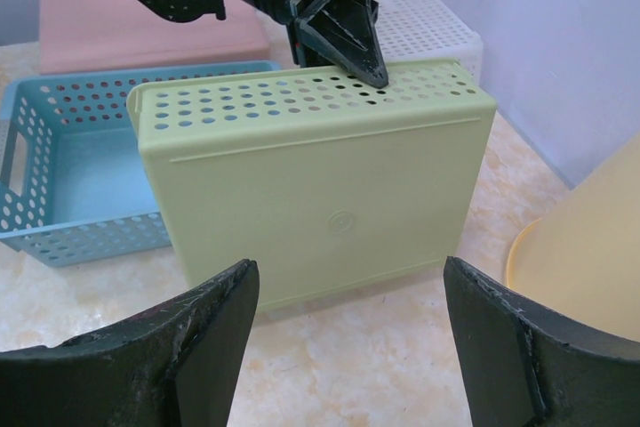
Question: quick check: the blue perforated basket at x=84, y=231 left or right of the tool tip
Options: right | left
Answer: left

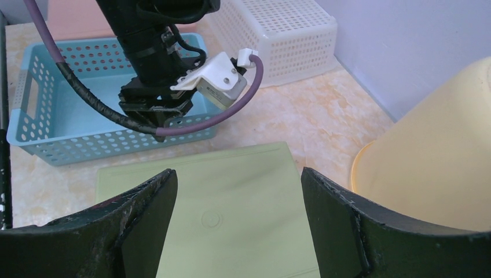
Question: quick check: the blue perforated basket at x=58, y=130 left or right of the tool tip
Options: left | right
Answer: left

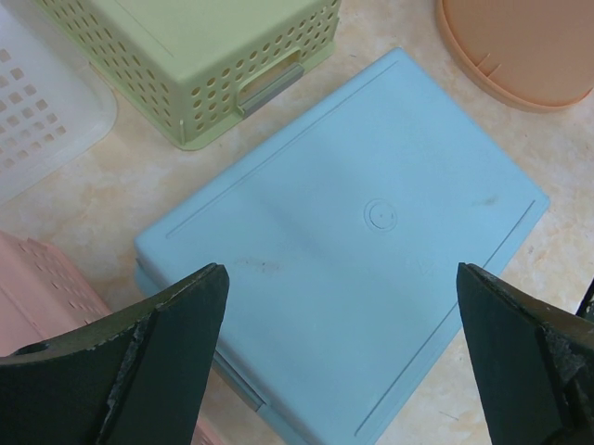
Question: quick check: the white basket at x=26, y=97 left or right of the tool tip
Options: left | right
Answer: left

